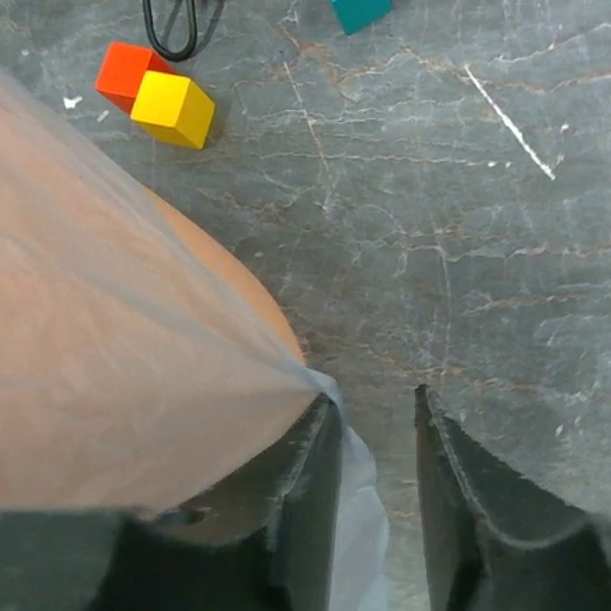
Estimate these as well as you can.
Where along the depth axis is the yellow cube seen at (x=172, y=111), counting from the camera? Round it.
28 cm
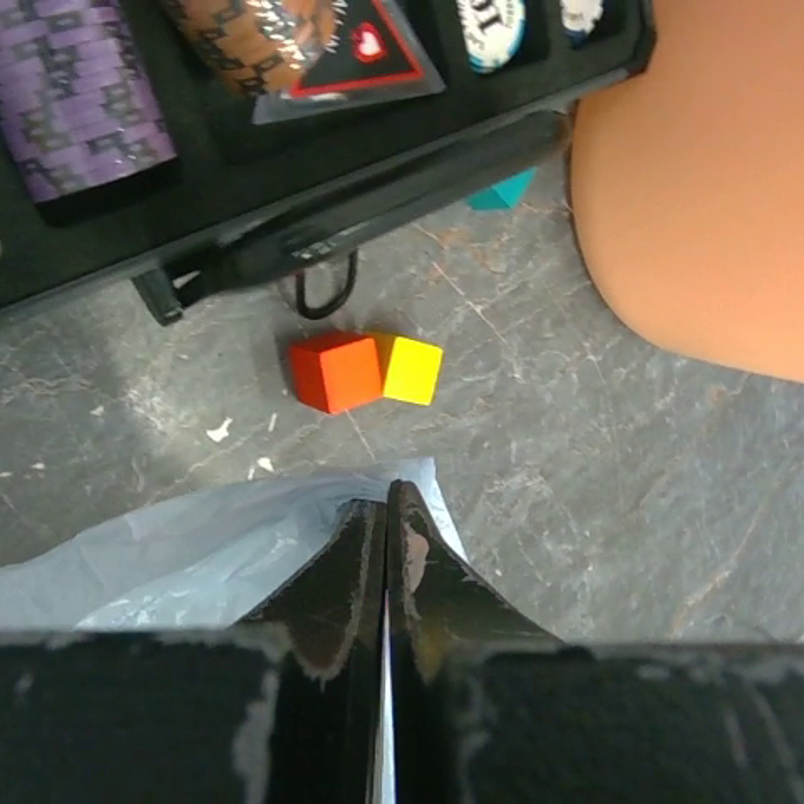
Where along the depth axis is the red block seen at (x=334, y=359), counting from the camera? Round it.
28 cm
